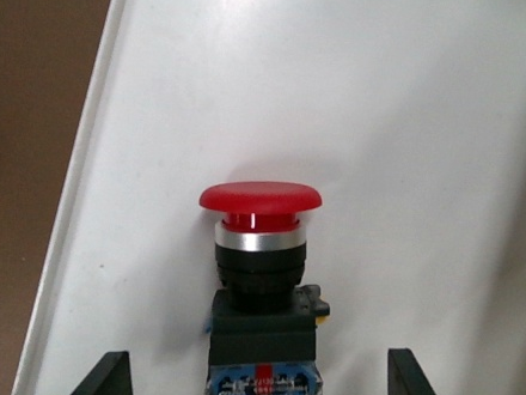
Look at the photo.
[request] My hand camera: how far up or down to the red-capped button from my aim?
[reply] Around 5.9 cm up, I think.
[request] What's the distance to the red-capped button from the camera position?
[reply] Its depth is about 13.3 cm.
